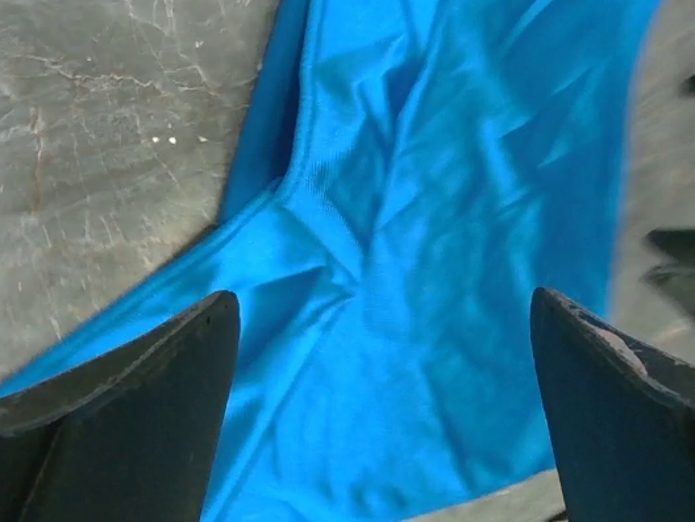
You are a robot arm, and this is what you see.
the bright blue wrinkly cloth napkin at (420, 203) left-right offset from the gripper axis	Right 0.022 meters
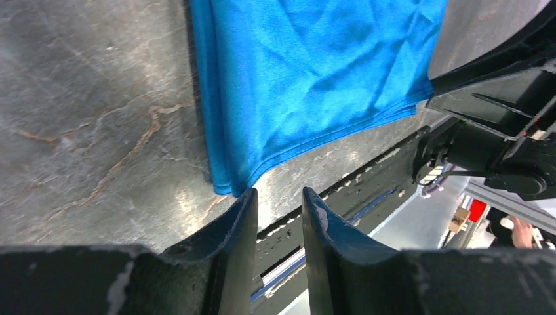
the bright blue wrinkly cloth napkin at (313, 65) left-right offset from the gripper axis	Right 0.021 meters
